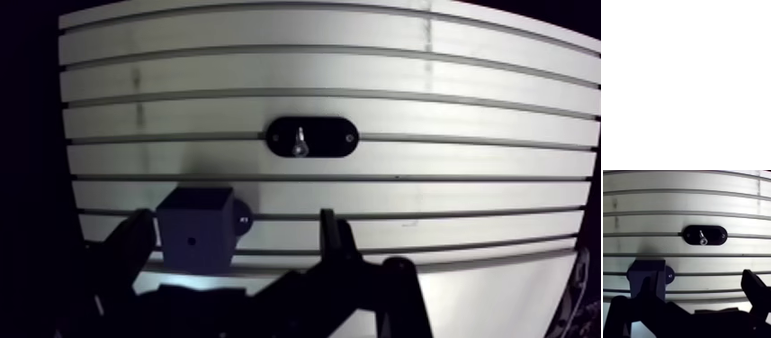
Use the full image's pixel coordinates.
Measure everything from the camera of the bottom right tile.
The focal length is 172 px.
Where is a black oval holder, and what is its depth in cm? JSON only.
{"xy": [717, 235], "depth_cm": 38.2}
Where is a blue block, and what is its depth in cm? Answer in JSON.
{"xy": [642, 268], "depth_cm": 36.0}
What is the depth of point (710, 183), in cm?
36.0
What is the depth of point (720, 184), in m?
0.360
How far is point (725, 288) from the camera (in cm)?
43.6
